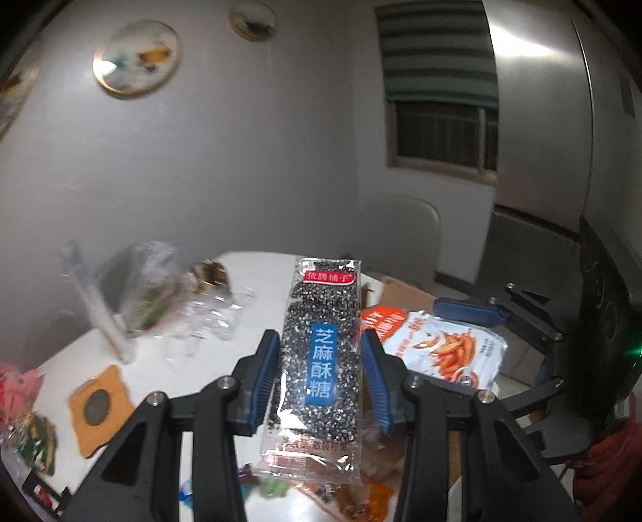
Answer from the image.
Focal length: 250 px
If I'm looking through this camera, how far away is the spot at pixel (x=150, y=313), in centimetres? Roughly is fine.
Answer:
45 centimetres
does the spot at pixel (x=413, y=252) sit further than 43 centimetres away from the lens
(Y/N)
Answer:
Y
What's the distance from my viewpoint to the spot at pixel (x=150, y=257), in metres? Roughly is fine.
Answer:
0.44 metres
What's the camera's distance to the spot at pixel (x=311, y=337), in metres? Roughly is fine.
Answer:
0.12 metres
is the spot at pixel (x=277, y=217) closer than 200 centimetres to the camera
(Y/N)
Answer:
Y
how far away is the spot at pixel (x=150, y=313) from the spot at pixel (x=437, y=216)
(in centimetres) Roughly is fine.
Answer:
107 centimetres
